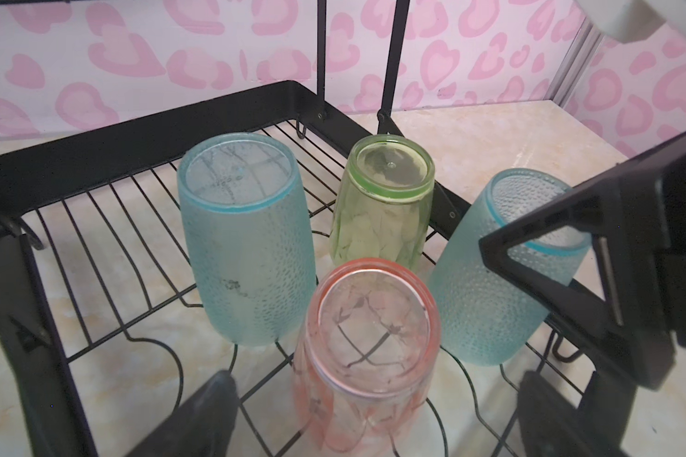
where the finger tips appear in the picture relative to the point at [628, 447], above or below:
above
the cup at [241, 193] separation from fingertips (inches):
4.0
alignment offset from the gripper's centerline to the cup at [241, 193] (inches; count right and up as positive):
[-2.5, 1.1]
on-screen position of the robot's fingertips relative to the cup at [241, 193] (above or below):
below
